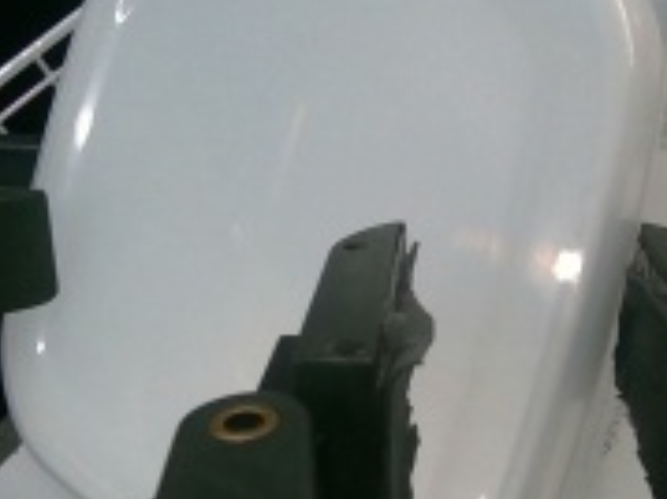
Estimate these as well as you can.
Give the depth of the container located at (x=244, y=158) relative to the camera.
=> Roughly 0.170 metres.
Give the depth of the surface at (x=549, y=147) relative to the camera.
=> Roughly 0.113 metres.
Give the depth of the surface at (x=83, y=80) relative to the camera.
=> Roughly 0.192 metres.
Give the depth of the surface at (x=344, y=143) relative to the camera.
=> Roughly 0.153 metres.
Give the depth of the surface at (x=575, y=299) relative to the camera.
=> Roughly 0.103 metres.
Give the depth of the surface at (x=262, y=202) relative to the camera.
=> Roughly 0.167 metres.
